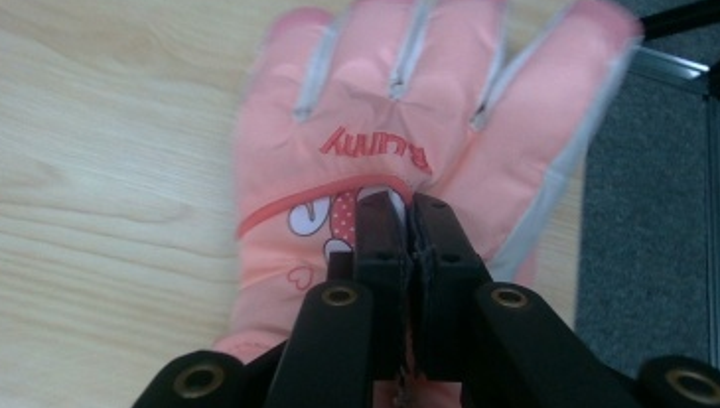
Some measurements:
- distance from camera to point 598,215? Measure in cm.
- 84.3 cm
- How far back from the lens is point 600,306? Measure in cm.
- 77.1 cm
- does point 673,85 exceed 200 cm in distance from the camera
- no
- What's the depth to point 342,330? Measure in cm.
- 6.4 cm
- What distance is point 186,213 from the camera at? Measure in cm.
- 15.0 cm
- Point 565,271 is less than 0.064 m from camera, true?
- no
